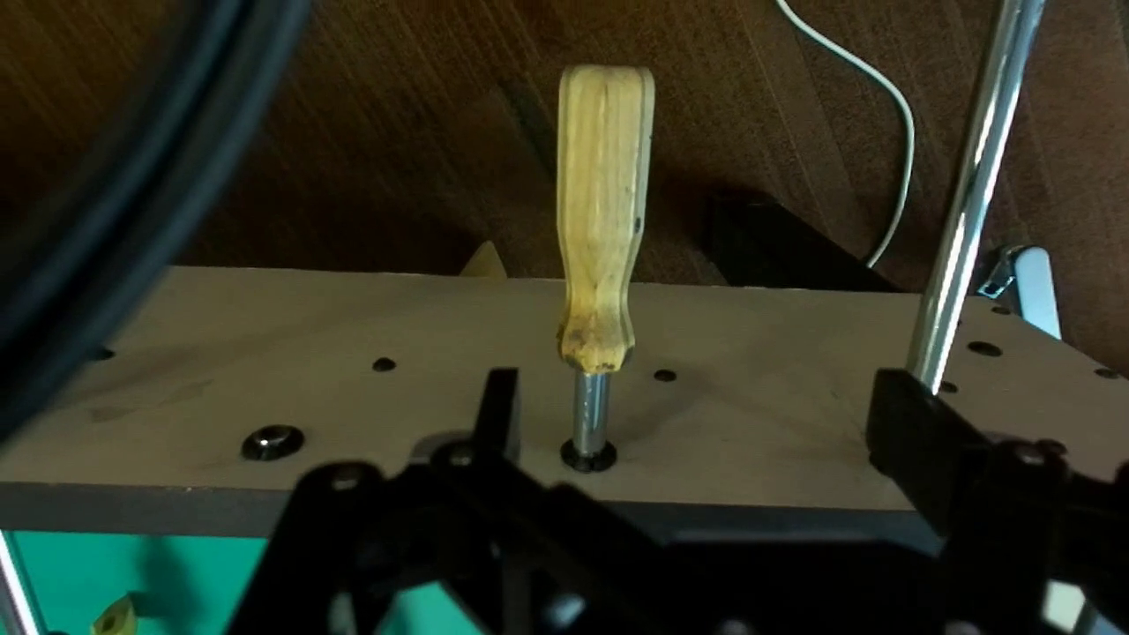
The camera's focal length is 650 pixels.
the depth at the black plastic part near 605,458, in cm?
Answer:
around 30.4 cm
